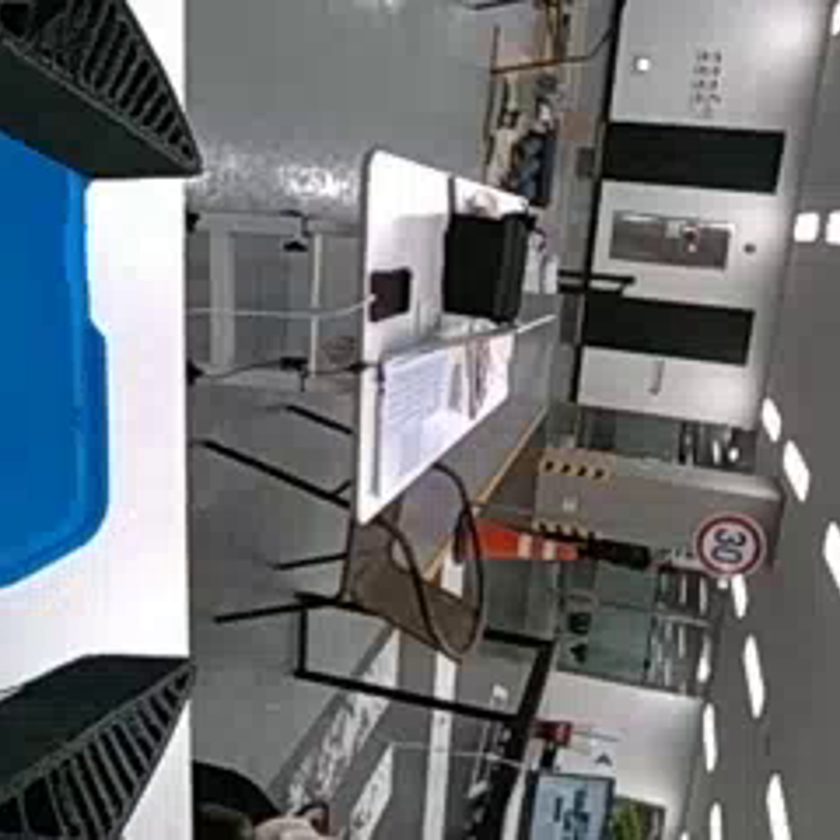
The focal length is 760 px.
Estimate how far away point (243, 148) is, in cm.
205.9
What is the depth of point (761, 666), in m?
7.696
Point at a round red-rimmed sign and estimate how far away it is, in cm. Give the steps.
Location: (729, 540)
Edge pixels: (698, 546), (764, 546)
Apparent size = 764 - 698 = 66 px
True size ≈ 43.1 cm
Distance = focal length · true size / apparent size = 760 · 43.1 / 66 = 496.3 cm
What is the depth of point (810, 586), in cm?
633.7
